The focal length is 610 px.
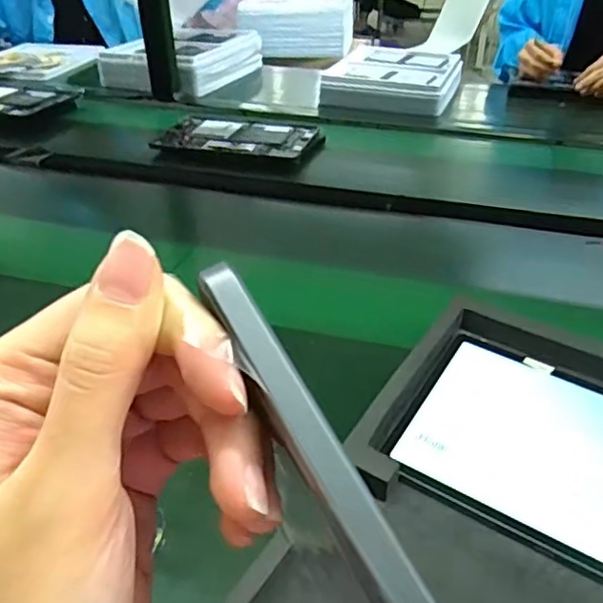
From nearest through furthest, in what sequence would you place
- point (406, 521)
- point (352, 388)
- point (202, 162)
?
point (406, 521)
point (352, 388)
point (202, 162)

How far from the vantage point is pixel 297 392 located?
0.409ft

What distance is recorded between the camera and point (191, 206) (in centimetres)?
142.2

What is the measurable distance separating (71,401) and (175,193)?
141.4cm

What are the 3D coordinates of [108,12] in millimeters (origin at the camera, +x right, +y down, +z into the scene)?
(-568, -848, 1793)

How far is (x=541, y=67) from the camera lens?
1.360 meters

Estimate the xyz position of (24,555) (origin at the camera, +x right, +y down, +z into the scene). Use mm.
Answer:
(-54, 49, 119)

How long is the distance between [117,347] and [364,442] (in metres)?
0.342

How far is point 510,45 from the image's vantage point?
5.135 feet

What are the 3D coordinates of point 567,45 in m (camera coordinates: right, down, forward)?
(0.655, -0.631, 1.504)

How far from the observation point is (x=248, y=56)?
152.0 cm

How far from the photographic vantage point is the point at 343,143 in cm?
133.8

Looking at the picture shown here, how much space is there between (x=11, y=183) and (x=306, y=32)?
109.7cm

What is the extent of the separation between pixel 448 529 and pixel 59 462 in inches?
13.78

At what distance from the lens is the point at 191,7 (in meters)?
1.568

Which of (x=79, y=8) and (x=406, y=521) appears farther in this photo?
(x=79, y=8)

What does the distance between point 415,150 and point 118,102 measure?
0.642 metres

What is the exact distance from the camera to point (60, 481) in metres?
0.121

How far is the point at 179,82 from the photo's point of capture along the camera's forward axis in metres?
1.287

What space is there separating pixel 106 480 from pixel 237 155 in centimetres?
92.8

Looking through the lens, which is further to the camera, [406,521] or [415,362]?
[415,362]

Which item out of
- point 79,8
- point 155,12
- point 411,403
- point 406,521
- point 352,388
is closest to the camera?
point 406,521

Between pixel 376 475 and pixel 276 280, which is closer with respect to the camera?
pixel 376 475
